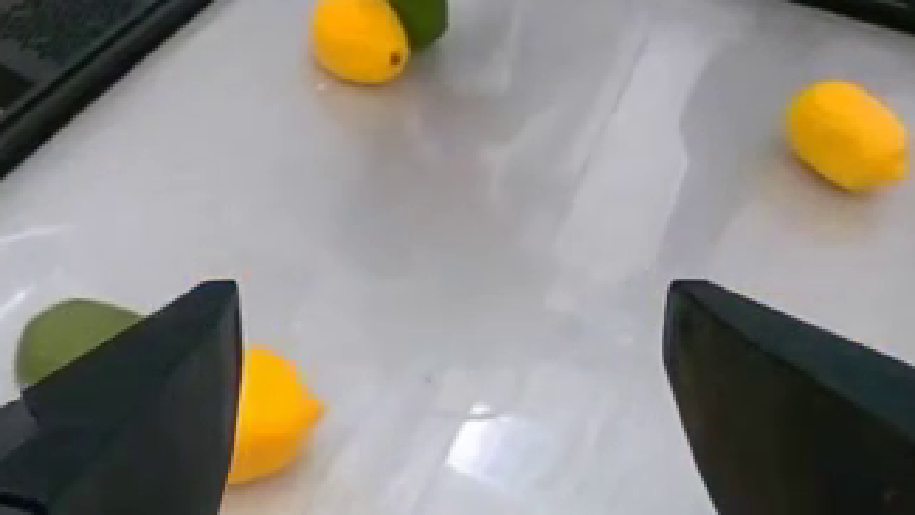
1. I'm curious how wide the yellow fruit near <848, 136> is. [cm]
About 4.9 cm, judging by the image.
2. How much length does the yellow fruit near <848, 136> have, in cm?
Approximately 6.8 cm.
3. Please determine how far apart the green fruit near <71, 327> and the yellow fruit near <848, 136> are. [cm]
It comes to 40.1 cm.
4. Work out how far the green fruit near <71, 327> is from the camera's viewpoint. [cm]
It's roughly 35.7 cm from the lens.
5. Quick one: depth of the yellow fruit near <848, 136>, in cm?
Depth: 48.3 cm.
